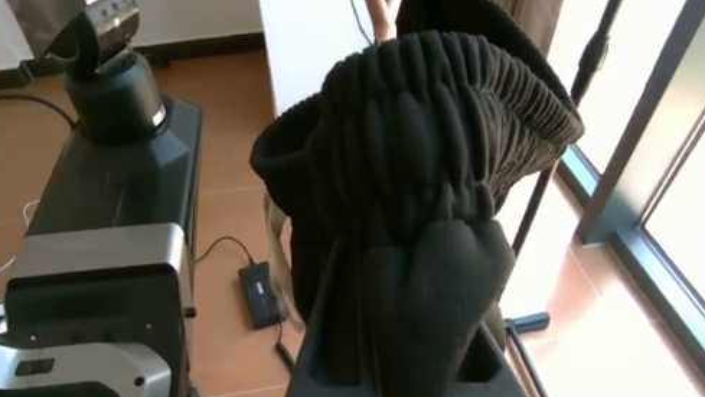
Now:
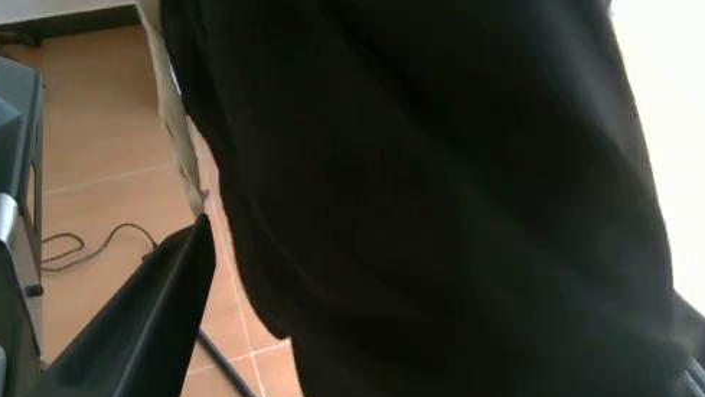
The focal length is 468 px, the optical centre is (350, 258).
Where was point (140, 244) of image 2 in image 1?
[237, 257]
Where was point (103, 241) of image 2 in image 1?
[204, 251]
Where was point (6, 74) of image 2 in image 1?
[179, 114]
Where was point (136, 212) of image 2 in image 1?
[236, 227]
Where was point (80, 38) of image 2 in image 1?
[202, 61]
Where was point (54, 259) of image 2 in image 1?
hidden
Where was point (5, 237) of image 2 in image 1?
[174, 263]
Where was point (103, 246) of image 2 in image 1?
[204, 255]
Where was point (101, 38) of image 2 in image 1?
[220, 62]
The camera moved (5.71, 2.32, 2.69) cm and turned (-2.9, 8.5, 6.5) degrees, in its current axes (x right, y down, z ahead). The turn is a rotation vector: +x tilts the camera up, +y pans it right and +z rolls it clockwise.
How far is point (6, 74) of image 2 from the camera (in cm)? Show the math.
Same point in image 1: (179, 114)
Lens distortion: too large to triangulate
Depth ≈ 48.0 cm
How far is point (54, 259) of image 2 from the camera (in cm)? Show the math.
Same point in image 1: hidden, so can't triangulate
Depth ≈ 145.9 cm
